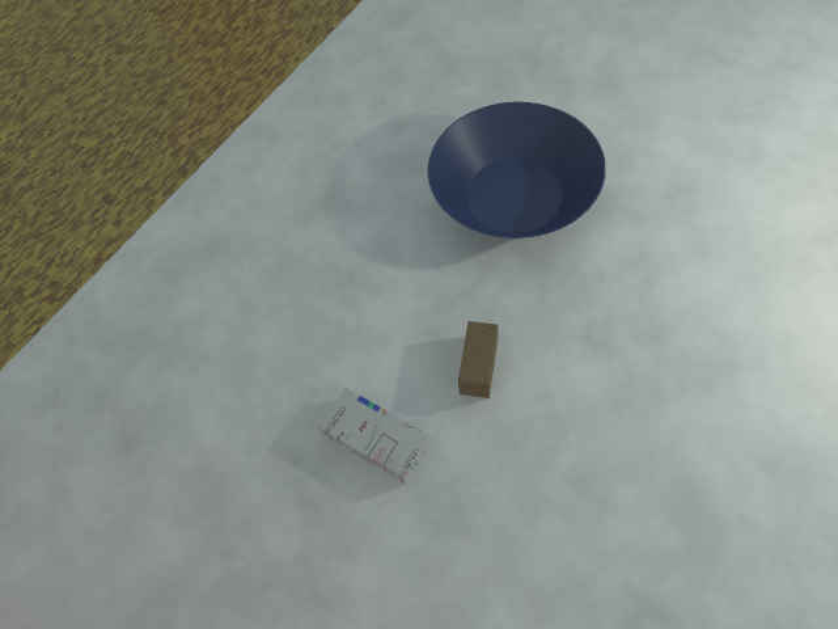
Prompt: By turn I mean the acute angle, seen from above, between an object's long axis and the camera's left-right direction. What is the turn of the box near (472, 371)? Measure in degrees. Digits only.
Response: 80

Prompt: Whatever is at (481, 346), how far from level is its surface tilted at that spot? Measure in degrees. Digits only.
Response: 0

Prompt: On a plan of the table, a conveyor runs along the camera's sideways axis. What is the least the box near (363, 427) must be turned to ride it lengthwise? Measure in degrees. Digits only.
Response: 32

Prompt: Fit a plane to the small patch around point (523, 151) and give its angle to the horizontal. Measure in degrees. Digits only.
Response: 50

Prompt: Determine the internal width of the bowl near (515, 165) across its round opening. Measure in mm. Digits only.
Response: 185

